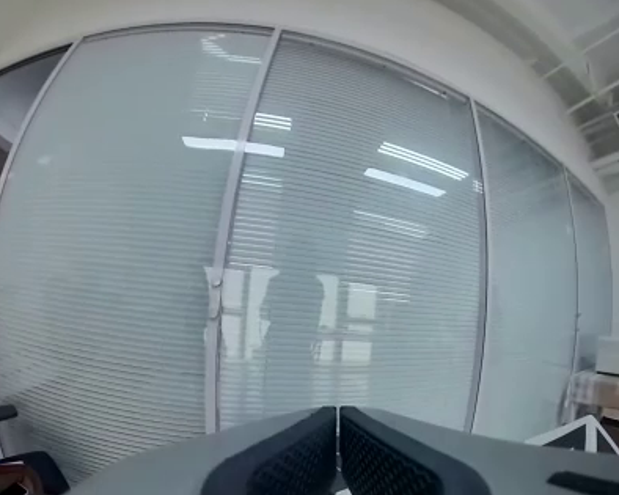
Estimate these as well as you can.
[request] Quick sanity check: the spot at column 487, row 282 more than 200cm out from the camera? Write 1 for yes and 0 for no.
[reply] 0
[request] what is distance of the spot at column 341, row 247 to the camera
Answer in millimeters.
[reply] 787mm
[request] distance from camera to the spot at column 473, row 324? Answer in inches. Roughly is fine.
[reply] 32in
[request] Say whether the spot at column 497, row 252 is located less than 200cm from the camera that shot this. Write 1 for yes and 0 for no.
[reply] 1
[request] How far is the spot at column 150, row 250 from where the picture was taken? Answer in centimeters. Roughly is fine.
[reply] 68cm
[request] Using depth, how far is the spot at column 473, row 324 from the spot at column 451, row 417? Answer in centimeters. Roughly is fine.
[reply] 41cm
